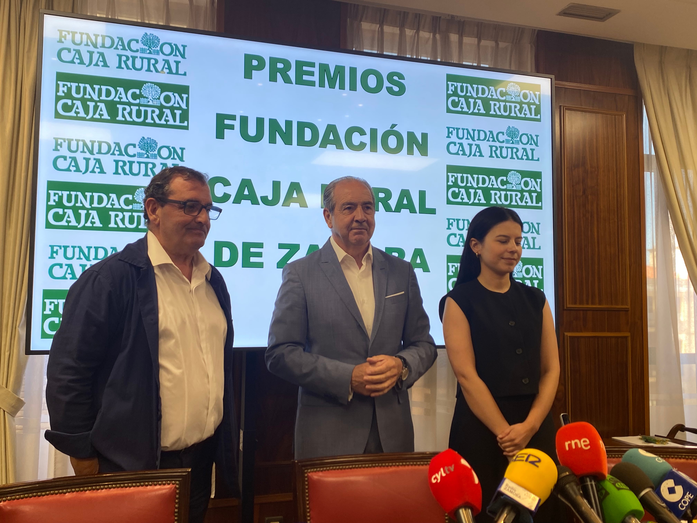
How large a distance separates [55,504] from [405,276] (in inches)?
62.1

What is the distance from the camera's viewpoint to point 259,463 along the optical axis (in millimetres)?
3133

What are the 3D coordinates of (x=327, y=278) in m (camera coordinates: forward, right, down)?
(2.35, -0.09, 0.07)

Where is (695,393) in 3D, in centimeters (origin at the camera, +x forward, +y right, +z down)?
(407, 252, 96)

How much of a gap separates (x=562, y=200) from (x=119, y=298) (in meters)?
2.87

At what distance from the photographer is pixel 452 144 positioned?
3203 millimetres

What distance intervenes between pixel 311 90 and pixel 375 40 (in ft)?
3.13

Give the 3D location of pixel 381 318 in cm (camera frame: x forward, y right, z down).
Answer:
(236, 14, 24)

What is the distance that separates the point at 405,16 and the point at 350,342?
8.01 ft

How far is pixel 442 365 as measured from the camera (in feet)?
11.3

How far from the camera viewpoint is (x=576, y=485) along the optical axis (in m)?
0.98

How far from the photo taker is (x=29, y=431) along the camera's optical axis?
9.53ft

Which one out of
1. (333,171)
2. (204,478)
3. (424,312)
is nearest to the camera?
(204,478)

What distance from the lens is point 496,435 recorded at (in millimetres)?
2281

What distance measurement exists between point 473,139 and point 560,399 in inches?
66.0

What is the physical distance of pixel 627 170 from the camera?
388 centimetres

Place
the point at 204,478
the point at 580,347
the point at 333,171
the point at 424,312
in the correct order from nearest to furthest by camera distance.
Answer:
the point at 204,478
the point at 424,312
the point at 333,171
the point at 580,347

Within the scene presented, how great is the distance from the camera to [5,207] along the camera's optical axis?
2859 millimetres

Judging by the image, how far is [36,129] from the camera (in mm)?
2535

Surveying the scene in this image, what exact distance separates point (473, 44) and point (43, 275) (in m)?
3.04

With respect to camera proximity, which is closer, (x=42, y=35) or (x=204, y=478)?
(x=204, y=478)

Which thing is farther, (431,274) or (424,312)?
(431,274)
